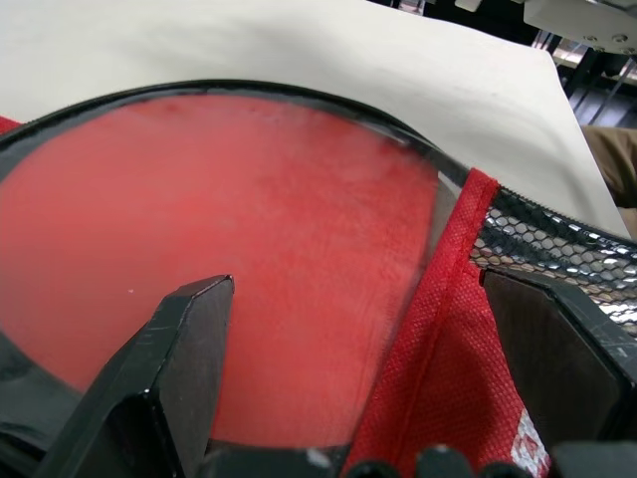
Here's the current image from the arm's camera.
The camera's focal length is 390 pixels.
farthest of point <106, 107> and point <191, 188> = point <106, 107>
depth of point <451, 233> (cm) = 12.7
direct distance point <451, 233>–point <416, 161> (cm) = 4.3
